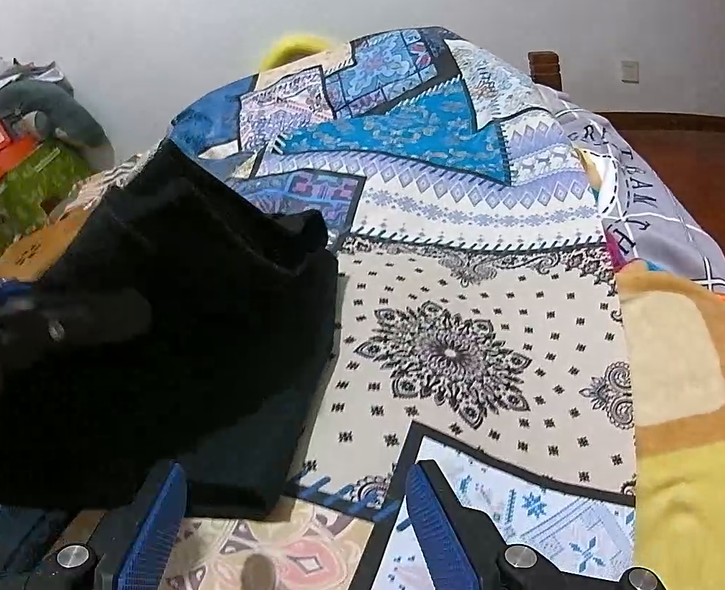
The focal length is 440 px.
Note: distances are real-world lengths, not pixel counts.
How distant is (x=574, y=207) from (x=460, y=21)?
1.334 m

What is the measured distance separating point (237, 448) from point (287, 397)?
1.49 inches

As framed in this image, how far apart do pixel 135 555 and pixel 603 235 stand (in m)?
0.372

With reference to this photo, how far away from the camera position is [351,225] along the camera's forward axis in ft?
1.306

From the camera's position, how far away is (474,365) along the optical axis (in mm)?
250

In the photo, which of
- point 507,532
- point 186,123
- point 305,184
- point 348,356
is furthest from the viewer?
point 186,123

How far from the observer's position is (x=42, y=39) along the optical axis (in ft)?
4.004

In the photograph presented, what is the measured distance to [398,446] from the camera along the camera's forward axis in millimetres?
187

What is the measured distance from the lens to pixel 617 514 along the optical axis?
0.565 feet

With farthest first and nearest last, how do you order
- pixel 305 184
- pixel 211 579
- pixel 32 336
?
1. pixel 305 184
2. pixel 211 579
3. pixel 32 336

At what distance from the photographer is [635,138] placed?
57.70 inches

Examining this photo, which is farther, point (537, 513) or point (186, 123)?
point (186, 123)

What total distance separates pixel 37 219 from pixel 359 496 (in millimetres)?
1697

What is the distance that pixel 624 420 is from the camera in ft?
0.701

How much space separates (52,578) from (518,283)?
329 millimetres

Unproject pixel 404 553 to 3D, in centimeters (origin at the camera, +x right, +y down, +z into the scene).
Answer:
(1.8, 9.4, 14.4)

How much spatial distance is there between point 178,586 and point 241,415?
82 mm

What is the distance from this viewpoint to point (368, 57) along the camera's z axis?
27.69 inches

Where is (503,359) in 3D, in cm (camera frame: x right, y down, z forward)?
(8.8, 3.7, 26.1)

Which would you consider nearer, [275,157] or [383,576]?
[383,576]

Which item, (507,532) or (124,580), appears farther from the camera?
(507,532)

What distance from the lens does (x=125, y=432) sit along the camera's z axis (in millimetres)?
166

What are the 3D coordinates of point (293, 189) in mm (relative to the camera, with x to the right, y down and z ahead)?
(-64, -103, 418)
